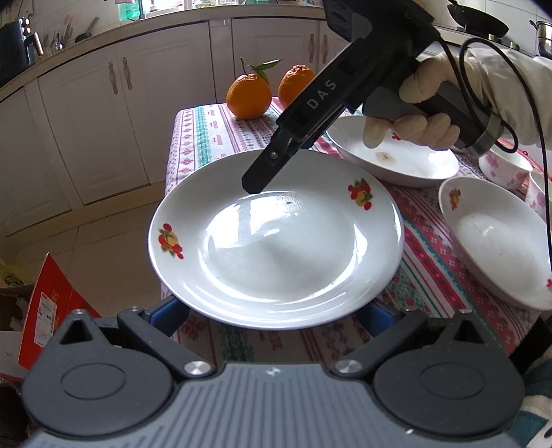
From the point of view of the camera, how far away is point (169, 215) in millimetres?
172

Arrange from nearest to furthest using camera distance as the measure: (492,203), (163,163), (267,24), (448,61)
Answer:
(448,61)
(492,203)
(267,24)
(163,163)

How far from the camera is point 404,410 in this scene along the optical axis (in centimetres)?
4.1

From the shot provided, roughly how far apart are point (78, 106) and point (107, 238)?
61.6 centimetres

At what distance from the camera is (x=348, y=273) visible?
16.4 cm

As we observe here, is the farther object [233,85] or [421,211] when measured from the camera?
[233,85]

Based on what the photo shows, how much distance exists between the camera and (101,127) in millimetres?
834

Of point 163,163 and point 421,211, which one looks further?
point 163,163

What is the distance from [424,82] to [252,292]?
192 millimetres

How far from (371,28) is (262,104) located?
0.978 ft

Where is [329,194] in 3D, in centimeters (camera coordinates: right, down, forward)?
(4.8, -3.1, 21.4)

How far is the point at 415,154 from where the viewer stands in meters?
0.323

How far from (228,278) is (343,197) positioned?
4.43 inches

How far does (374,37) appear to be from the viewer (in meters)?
0.116

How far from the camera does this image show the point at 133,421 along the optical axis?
37mm

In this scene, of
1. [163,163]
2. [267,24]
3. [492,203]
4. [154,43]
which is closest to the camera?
[492,203]

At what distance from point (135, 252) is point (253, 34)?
1017 millimetres

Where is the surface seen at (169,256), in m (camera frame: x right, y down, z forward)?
(-0.064, 0.015, 0.149)

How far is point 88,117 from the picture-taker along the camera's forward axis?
0.777 meters

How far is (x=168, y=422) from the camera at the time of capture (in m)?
0.040

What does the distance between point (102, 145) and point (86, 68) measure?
36.1cm

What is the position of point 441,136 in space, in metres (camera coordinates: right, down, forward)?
(0.129, -0.073, 0.158)

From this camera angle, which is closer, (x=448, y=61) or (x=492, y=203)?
(x=448, y=61)
